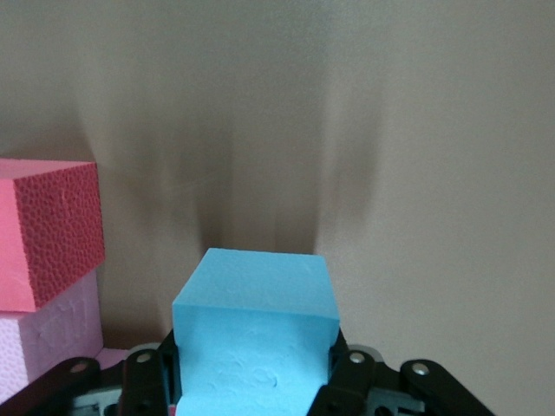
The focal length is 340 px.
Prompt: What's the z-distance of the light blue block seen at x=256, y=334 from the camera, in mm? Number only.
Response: 116

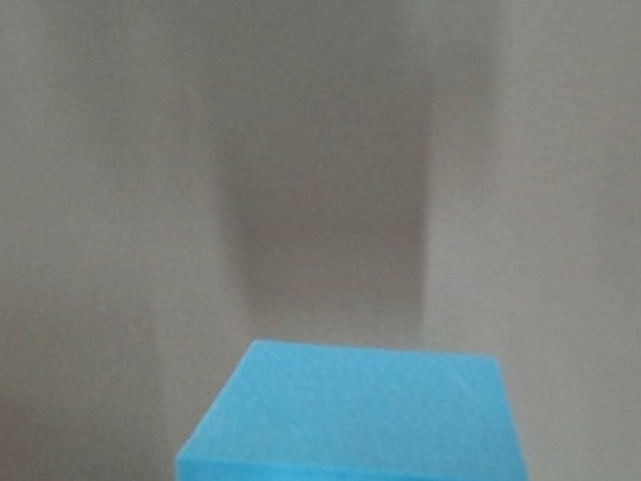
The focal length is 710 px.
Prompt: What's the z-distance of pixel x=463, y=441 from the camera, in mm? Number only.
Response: 125

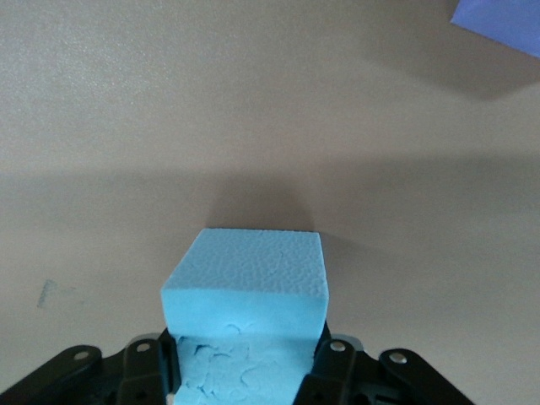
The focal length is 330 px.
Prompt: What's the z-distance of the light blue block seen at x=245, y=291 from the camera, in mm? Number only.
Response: 111

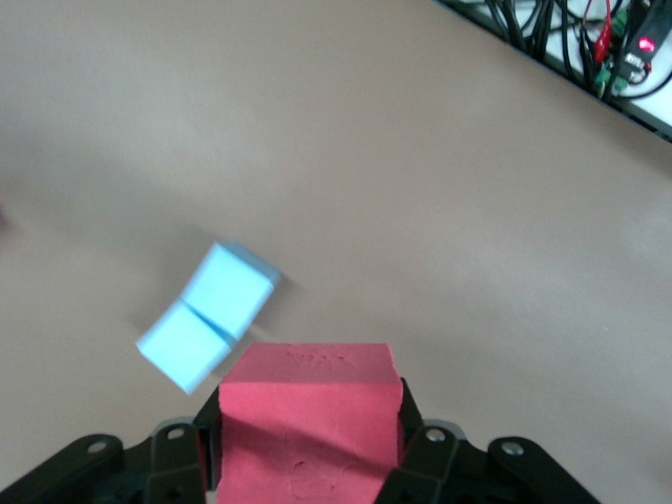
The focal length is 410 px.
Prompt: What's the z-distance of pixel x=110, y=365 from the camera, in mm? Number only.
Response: 426

